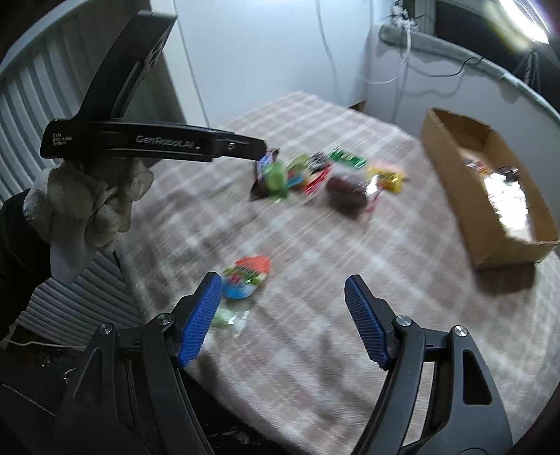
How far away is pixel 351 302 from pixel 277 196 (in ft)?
0.495

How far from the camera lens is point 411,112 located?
0.583 m

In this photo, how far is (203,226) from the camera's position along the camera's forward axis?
0.728ft

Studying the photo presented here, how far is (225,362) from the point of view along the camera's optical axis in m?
0.137

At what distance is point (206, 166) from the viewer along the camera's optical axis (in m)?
0.290

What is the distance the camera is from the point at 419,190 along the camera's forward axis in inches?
8.92

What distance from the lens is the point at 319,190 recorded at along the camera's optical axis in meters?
0.239

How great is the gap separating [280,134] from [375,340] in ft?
1.035

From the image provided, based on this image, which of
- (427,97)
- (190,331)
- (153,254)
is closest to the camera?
(190,331)

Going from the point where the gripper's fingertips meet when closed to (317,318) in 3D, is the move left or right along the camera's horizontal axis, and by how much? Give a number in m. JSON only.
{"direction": "right", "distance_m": 0.027}

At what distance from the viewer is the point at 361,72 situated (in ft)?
1.898

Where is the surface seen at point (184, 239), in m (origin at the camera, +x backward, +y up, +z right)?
(-0.214, -0.019, -0.103)

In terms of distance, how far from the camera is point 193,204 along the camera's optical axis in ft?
0.804

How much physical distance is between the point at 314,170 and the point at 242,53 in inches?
11.52

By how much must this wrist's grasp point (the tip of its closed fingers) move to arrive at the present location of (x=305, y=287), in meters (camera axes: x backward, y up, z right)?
(-0.043, -0.018, 0.019)

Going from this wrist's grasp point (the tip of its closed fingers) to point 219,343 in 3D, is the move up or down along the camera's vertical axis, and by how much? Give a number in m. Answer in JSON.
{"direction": "down", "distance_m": 0.061}

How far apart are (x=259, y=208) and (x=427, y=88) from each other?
0.688 m

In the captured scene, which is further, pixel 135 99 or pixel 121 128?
pixel 135 99

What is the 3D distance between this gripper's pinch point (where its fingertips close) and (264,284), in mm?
53

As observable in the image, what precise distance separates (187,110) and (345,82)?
0.508m

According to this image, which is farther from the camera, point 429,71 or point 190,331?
point 429,71

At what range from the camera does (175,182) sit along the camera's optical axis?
0.276 m

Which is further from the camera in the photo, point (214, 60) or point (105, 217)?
point (214, 60)

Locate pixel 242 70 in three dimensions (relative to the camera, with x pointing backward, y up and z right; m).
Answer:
(-0.346, 0.297, -0.077)

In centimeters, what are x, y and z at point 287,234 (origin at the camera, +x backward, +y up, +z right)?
(-20.6, -1.3, 0.5)

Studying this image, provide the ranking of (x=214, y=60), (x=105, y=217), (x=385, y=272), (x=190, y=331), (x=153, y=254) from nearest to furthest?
(x=190, y=331)
(x=105, y=217)
(x=385, y=272)
(x=153, y=254)
(x=214, y=60)

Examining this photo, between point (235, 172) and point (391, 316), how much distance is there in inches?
9.67
